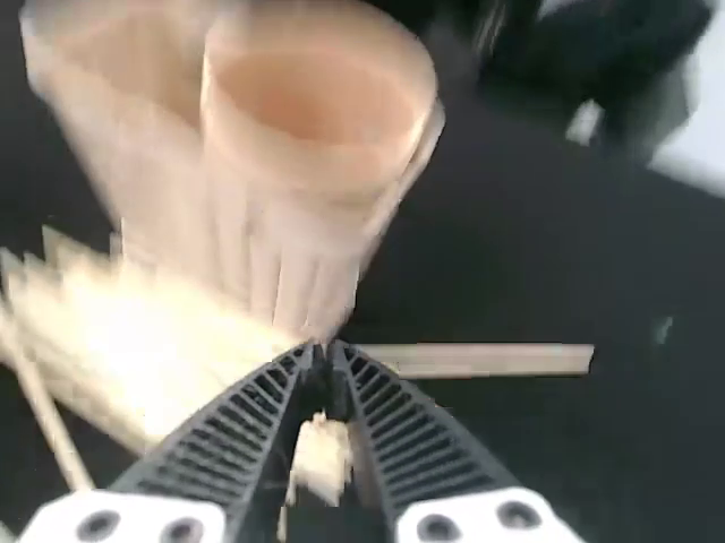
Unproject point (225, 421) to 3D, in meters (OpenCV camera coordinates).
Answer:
(-0.025, 0.030, 0.097)

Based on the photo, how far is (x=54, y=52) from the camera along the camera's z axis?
0.215 metres

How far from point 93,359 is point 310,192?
17.5cm

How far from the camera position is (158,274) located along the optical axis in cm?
29.6

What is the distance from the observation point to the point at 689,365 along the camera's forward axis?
0.336m

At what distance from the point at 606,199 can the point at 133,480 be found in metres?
0.378

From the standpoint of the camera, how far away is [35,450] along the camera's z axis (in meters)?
0.258

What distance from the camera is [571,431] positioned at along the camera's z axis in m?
0.308

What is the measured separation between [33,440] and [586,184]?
384mm

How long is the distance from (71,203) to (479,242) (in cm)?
25.9

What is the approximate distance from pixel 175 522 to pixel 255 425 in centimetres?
2.6

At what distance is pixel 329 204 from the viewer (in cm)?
17.7

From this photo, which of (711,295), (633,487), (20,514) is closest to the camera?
(20,514)

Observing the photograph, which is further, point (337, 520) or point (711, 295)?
point (711, 295)

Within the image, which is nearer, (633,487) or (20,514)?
(20,514)

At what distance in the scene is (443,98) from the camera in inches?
15.53

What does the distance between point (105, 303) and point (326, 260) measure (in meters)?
0.152

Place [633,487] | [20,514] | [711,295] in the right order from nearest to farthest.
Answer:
[20,514]
[633,487]
[711,295]

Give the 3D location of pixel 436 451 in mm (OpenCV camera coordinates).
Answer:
(14, 33, 92)

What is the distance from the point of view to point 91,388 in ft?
0.888

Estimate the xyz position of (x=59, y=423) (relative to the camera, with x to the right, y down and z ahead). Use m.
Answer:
(-0.152, 0.082, 0.265)

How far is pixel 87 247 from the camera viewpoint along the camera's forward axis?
0.990ft
